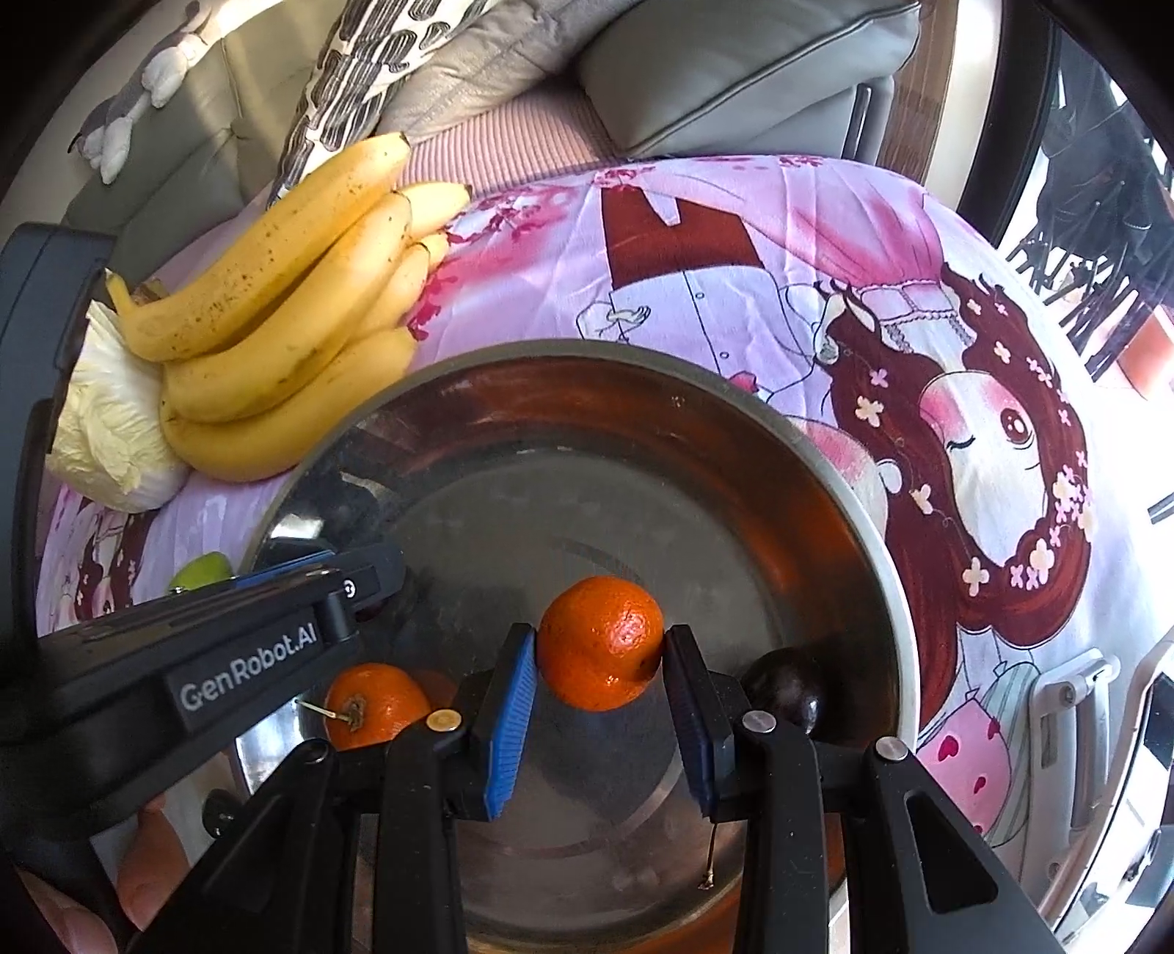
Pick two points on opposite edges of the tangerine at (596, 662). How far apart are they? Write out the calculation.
Physical size ≈ 3.7 cm
Opposite edges: (589, 712), (609, 576)
Size in the image = sqrt((609 - 589)^2 + (712 - 576)^2) = 137 px
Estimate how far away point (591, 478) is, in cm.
15.9
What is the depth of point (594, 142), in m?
0.283
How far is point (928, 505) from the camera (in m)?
0.132
